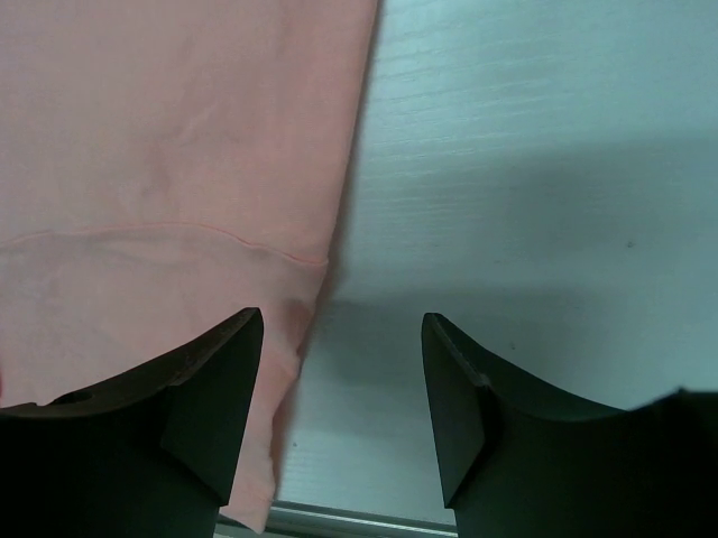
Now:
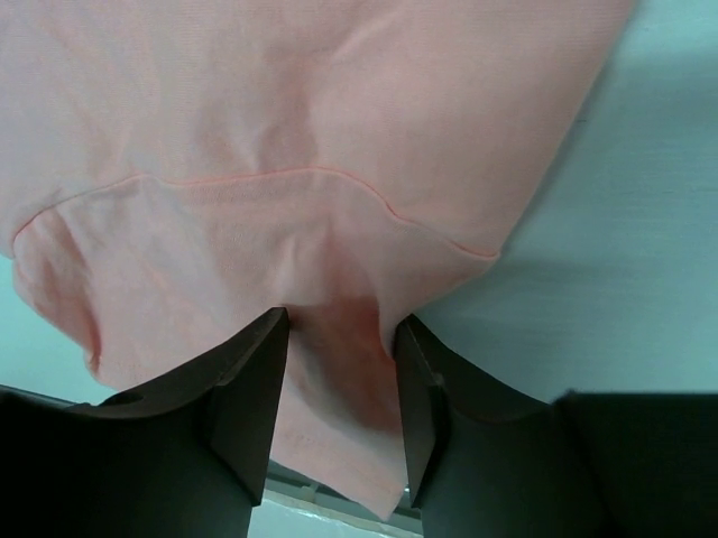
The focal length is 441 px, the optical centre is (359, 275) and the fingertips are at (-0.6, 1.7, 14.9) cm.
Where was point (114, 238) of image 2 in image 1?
[11, 289]
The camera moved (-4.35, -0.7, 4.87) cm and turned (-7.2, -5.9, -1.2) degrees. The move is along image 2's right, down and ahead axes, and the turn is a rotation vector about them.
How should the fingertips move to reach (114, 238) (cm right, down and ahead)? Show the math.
Match in image 1: (11, 289)
Lens distortion: small, but the shift is too small to rely on once the turn is undone
Estimated depth ≈ 18.1 cm
Right of the camera = (x − centre x) × depth ÷ focal length = (114 − 359) × 18.1 ÷ 441 = -10.1 cm
Down from the camera = (y − centre y) × depth ÷ focal length = (238 − 275) × 18.1 ÷ 441 = -1.5 cm
Offset = (right, down, depth) − fingertips = (-10.1, -1.5, 18.1) − (-0.6, 1.7, 14.9) = (-9.5, -3.2, 3.2) cm
Between the fingers? no
